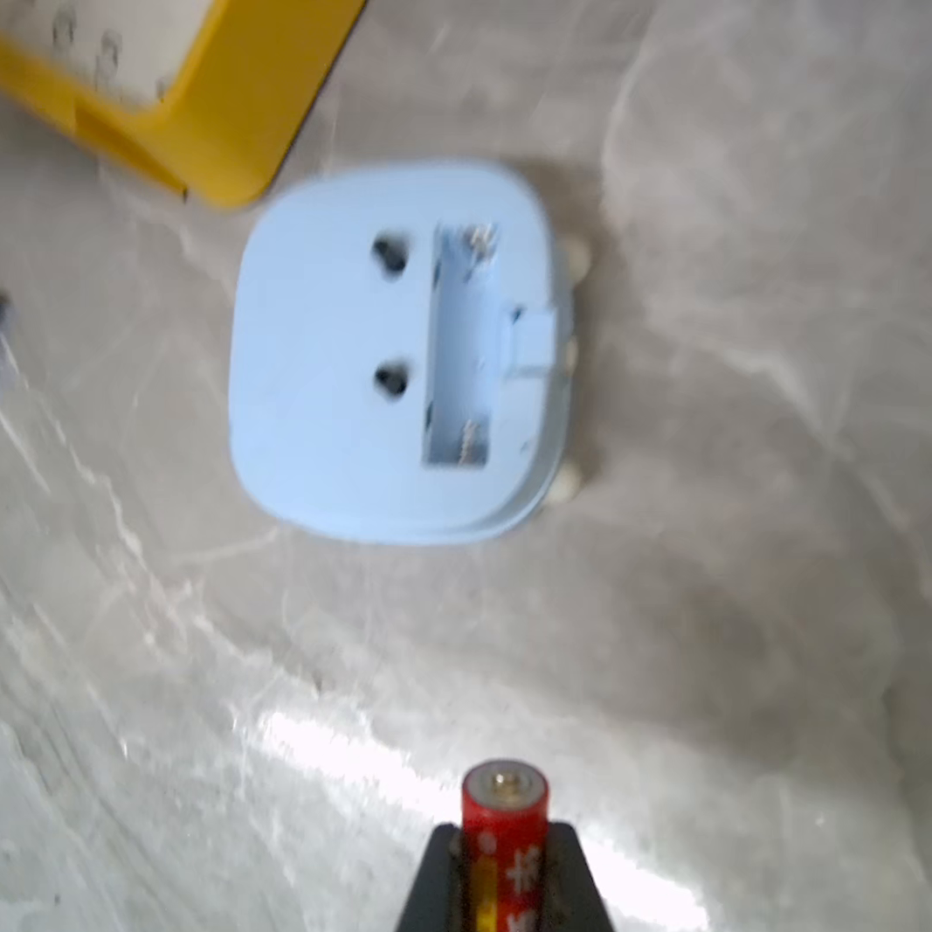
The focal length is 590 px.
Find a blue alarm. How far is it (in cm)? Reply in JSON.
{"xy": [334, 364], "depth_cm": 15.3}
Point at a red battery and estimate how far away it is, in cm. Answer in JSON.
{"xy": [505, 808], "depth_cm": 8.4}
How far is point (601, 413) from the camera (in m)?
0.175
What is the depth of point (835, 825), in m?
0.155
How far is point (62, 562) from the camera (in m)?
0.220
